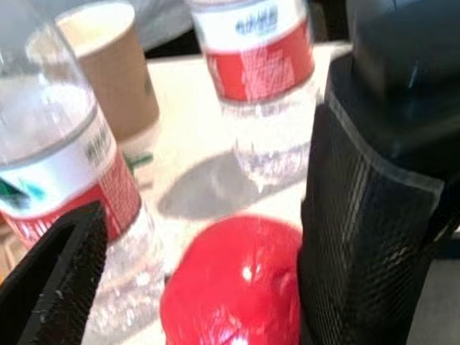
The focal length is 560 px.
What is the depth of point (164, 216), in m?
0.371
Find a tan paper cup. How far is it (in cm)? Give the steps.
Location: (97, 28)
Edges: (89, 4), (151, 125)
Span in pixels = √((151 - 89)² + (125 - 4)²) = 136 px
Physical span ≈ 10.0 cm
Distance = focal length × physical span / span in pixels = 560 × 10.0 / 136 = 41.2 cm
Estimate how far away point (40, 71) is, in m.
0.227
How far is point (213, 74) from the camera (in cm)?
32.4
